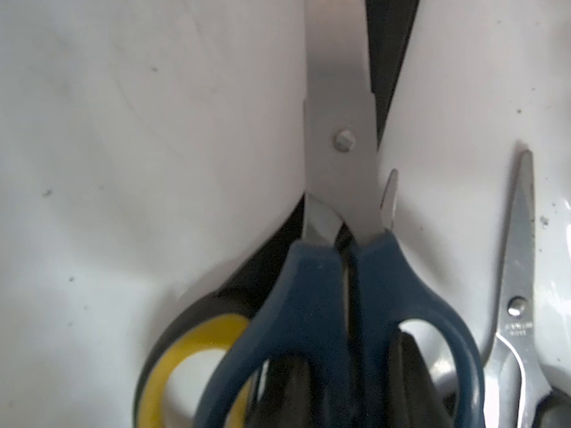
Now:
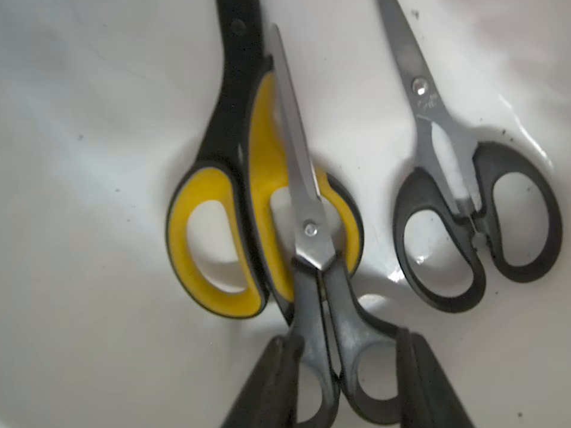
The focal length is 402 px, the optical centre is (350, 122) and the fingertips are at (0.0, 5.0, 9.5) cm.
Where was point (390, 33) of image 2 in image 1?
[505, 231]
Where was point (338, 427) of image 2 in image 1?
out of view
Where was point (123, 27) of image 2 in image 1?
[179, 77]
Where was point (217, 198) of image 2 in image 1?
[225, 348]
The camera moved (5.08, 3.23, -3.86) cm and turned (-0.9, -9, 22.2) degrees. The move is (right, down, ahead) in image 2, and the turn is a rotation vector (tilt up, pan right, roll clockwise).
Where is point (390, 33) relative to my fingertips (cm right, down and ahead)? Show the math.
Match in image 1: (505, 231)
Lens distortion: small
With the camera's turn undone = (505, 231) rotated by (0.9, 9, -22.2) degrees = (613, 149)
Disparity in x = 613 - 390 = 223 px
Pixels from centre = 613 - 350 = 263 px
Depth = (focal length × move right - pixels from centre × move ahead) / disparity = (402 × 5.08 - 263 × (-3.86)) / 223 = (2042.16 - (-1015.18)) / 223 = 3057.34 / 223 = 13.7 cm
Right of the camera ≈ 1.3 cm
Down from the camera ≈ -2.8 cm
From the fingertips = (right, down, depth) - fingertips = (1.3, -2.8, 13.7) - (0.0, 5.0, 9.5) = (1.3, -7.8, 4.2) cm
Between the fingers? no
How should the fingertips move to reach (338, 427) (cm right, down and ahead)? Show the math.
Match in image 1: out of view, so can't triangulate
Estimated depth ≈ 14.7 cm
Right of the camera ≈ -0.4 cm
Down from the camera ≈ 10.4 cm
From the fingertips = (right, down, depth) - fingertips = (-0.4, 10.4, 14.7) - (0.0, 5.0, 9.5) = (-0.4, 5.4, 5.2) cm
Between the fingers? no
